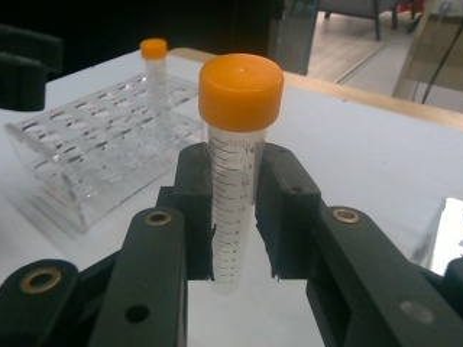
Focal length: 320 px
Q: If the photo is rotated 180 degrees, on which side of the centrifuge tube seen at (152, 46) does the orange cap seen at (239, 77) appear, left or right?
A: Left
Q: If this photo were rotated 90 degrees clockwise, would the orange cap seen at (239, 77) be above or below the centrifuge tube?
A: Below
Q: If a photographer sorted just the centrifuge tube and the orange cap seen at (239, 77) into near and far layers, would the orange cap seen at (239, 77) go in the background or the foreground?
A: The foreground
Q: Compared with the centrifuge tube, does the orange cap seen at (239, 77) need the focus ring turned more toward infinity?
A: No
